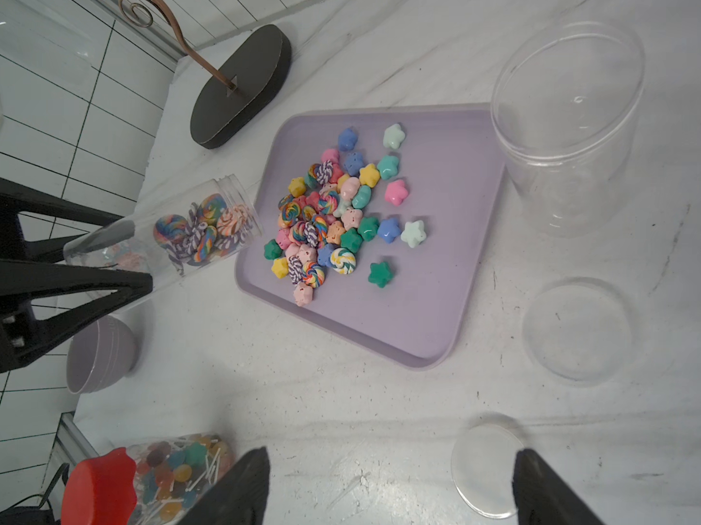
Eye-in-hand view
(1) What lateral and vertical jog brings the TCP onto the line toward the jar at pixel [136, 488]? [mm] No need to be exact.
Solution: For the TCP to aim directly at the jar at pixel [136, 488], the required in-plane correction is 229 mm left and 198 mm down.
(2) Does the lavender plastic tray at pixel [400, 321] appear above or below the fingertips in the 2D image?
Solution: In the 2D image, the lavender plastic tray at pixel [400, 321] is above the fingertips.
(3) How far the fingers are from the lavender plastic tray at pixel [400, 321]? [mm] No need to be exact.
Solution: Straight-line range from the fingertips to the lavender plastic tray: 204 mm.
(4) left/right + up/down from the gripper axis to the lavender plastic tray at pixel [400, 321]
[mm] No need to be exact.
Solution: The alignment correction needed for the lavender plastic tray at pixel [400, 321] in gripper coordinates is 8 mm right and 76 mm down.
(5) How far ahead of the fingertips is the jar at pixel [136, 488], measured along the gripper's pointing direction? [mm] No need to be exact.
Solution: The approach depth from the fingertips to the jar at pixel [136, 488] is about 119 mm.
